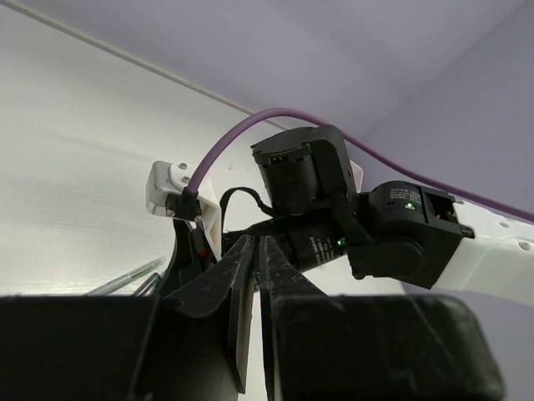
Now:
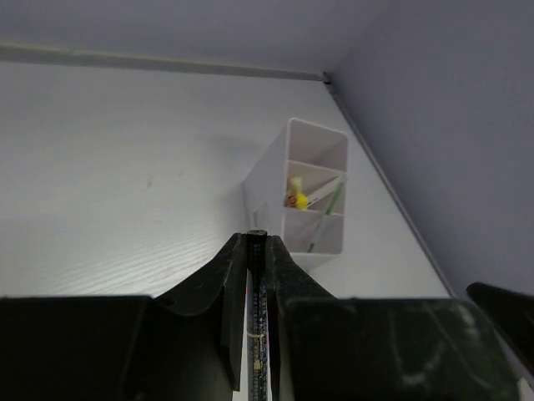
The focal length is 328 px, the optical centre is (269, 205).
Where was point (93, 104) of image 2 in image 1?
[205, 111]
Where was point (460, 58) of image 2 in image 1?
[440, 148]
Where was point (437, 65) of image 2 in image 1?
[425, 151]
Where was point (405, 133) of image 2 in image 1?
hidden
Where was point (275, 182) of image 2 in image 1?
hidden
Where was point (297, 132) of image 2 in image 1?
hidden
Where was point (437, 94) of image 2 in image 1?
[423, 170]
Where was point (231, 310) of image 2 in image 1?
on the gripper
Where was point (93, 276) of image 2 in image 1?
hidden
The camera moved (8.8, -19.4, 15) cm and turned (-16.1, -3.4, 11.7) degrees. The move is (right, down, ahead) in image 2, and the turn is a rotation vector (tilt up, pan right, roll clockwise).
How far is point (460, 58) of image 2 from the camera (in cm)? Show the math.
Same point in image 1: (440, 148)
Lens distortion: small
Corrected for the turn = (440, 148) rotated by (16.1, 3.4, -11.7) degrees = (459, -1)
Parallax in y = -1 - 58 = -59 px
Pixels from centre = -1 - 205 = -206 px
Depth = (focal length × move down - pixels from centre × move ahead) / parallax = (328 × (-19.4) - (-206) × 15) / (-59) = (-6363.2 - (-3090)) / (-59) = -3273.2 / (-59) = 55.5 cm
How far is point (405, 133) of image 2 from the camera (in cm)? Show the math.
Same point in image 1: hidden, so can't triangulate
Depth by eye ≈ 66.8 cm
